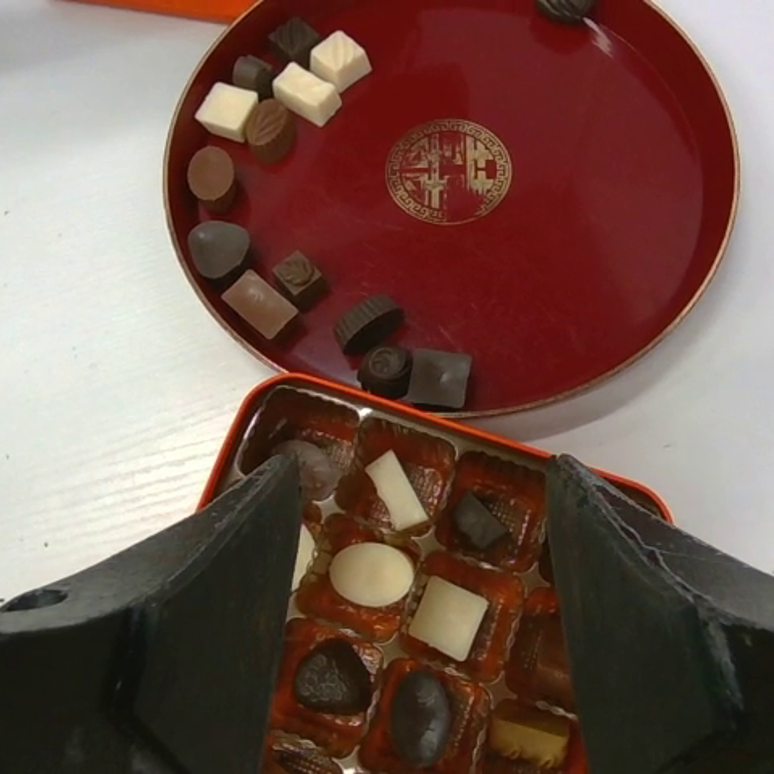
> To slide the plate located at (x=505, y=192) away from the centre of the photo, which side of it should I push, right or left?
left
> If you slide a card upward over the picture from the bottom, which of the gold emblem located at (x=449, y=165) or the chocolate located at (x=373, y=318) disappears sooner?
the chocolate
